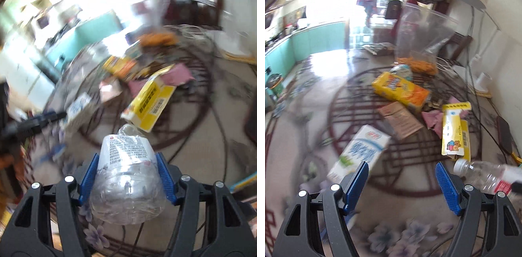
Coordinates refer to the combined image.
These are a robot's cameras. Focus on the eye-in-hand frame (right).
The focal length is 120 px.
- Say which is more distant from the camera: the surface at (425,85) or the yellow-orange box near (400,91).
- The surface at (425,85), I'd say.
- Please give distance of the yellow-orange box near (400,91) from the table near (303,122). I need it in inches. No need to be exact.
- 10 in
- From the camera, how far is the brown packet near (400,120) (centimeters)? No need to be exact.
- The camera is 25 cm from the brown packet near (400,120).
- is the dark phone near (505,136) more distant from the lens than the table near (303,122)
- Yep
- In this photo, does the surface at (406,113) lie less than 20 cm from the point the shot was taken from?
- Nope
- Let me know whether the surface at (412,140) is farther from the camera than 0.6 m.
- Nope
